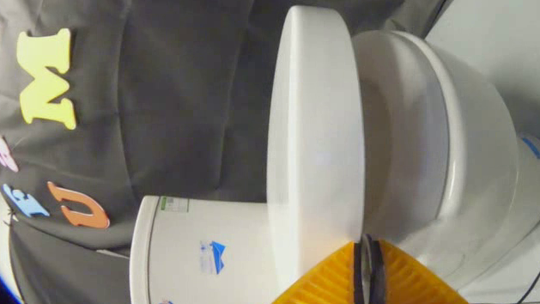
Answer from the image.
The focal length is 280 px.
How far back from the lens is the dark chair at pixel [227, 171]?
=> not found
Pixel [158, 148] vs pixel [254, 5]: is the first one nearer the camera?
=> no
Give a pixel on a round white plastic toilet lid, and its distance along the optical axis in cm.
=> [315, 140], 13.1 centimetres
